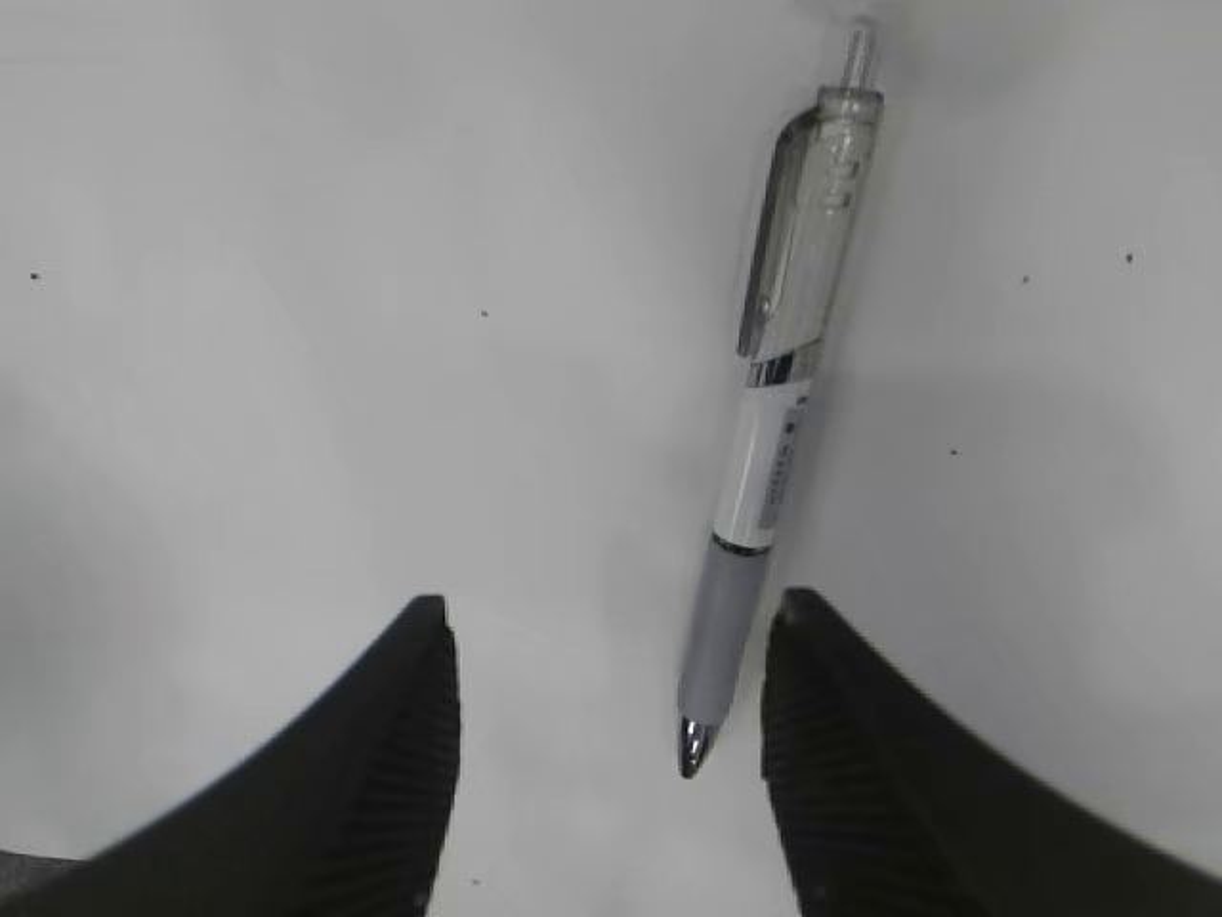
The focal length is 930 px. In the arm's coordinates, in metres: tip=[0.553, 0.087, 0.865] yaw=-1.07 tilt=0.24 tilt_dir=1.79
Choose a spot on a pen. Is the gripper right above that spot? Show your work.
Pen: pixel (774, 440)
Where the gripper would land: (678, 429)
Offset right in the picture: about 0.019 m
Offset up in the picture: about 0.003 m
Picture right, in the arm's axes = (cos(yaw), sin(yaw)) = (cos(-1.07), sin(-1.07)) = (0.480, -0.877)
Picture up, in the arm's axes = (-sin(yaw), cos(yaw)) = (0.877, 0.480)
Move = offset right * picture right + offset up * picture up = 0.019 * (0.480, -0.877) + 0.003 * (0.877, 0.480) = (0.012, -0.015) m
Goal = tip + move = (0.553, 0.087) + (0.012, -0.015) = (0.565, 0.072) m
Length of the move = sqrt(0.012^2 + (-0.015)^2) = 0.019 m
Lined up (within 0.02 m)? 0.019 < 0.02, so yes
